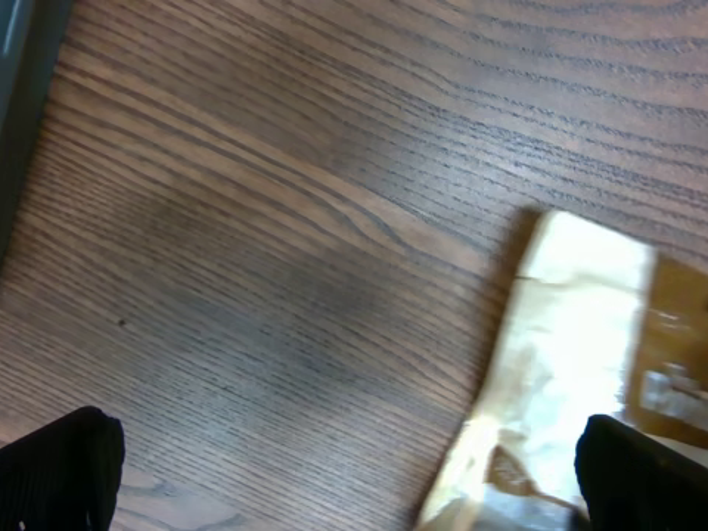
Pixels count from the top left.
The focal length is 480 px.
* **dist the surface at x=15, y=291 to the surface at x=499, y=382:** 22 cm
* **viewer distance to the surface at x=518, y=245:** 20 cm
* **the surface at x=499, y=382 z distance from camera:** 21 cm
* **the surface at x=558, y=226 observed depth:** 19 cm
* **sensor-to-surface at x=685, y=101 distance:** 19 cm
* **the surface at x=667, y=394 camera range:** 21 cm
